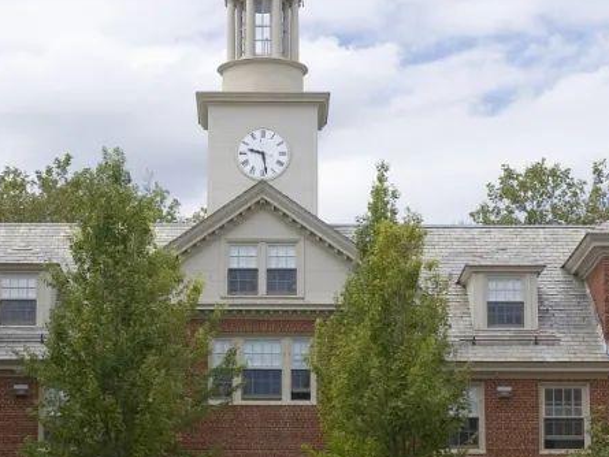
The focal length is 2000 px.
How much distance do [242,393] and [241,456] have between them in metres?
1.35

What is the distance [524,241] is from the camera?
47.9 meters

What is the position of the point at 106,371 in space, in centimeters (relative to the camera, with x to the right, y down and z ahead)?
(-347, 250, 3502)

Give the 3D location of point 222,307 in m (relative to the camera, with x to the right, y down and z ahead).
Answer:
(-1.70, 1.63, 41.42)

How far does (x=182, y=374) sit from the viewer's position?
122ft

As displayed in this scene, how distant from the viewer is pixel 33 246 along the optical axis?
156ft

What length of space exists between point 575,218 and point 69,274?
2973 centimetres

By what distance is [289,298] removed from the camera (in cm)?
4316

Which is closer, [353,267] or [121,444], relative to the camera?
[121,444]

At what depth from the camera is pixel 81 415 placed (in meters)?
35.3

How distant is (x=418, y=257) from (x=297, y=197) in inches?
494

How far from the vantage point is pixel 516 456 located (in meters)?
43.0

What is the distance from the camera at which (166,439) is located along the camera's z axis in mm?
36286

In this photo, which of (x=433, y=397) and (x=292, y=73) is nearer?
(x=433, y=397)

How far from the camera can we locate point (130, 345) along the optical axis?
1380 inches

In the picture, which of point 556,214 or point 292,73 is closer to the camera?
point 292,73

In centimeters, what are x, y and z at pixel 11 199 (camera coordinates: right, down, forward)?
(-925, -93, 6311)

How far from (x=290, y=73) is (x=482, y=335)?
31.4 feet

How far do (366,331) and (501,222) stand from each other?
28500 millimetres

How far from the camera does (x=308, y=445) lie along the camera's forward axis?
41766mm

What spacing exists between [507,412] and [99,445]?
435 inches

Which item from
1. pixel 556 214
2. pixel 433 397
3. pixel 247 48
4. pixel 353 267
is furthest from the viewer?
pixel 556 214

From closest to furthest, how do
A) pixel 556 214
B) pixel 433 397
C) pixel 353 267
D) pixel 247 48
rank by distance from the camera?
pixel 433 397, pixel 353 267, pixel 247 48, pixel 556 214
